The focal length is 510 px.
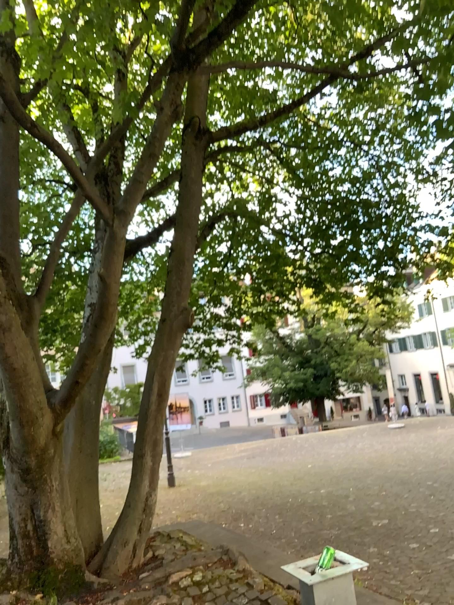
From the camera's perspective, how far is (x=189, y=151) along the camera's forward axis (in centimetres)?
453

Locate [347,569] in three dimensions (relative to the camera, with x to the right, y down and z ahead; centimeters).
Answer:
(66, 148, 274)

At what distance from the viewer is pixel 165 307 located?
4.38m

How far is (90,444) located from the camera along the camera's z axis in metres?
4.49

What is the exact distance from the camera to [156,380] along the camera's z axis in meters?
4.43

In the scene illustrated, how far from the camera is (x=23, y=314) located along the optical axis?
3.23m

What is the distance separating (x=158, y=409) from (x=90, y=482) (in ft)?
2.97

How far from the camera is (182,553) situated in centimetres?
416

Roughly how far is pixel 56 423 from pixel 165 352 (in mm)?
1073

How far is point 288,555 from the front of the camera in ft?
14.4

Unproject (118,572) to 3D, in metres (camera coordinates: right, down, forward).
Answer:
(-0.83, 2.12, 3.88)

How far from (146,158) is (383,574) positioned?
3.69m

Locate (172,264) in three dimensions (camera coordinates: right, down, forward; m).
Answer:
(-0.46, -0.27, 4.41)

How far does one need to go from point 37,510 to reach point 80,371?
112cm

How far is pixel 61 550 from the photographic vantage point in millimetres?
3916

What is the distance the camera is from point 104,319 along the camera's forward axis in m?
3.42
